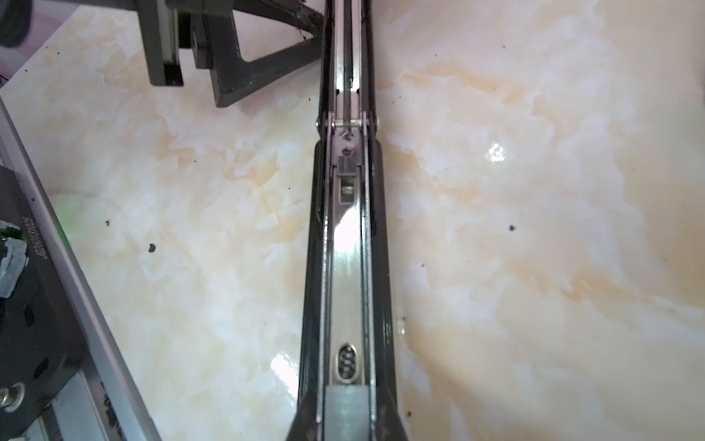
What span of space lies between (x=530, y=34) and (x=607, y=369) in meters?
0.138

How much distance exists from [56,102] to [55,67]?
0.170 feet

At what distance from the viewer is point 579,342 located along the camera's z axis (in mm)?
103

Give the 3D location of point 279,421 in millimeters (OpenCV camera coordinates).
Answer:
(-30, 76, 119)

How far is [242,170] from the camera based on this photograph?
0.173 metres

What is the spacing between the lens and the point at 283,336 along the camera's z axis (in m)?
0.131

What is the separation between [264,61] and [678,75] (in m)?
0.179

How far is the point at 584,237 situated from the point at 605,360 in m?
0.039

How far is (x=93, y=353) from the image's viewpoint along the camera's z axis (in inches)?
6.10

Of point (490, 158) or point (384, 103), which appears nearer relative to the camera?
point (490, 158)

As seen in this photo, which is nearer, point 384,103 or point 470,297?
point 470,297

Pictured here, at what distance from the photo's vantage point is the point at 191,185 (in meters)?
0.180

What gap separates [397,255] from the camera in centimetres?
13.0

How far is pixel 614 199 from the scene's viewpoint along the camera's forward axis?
116mm

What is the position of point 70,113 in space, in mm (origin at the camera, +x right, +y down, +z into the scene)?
(-235, -83, 248)

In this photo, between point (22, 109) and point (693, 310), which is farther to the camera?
point (22, 109)

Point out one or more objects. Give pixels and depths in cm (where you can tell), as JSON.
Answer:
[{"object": "shiny channel", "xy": [347, 253]}, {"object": "aluminium rail", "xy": [89, 338], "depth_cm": 15.9}]

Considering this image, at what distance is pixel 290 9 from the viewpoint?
16.9 centimetres
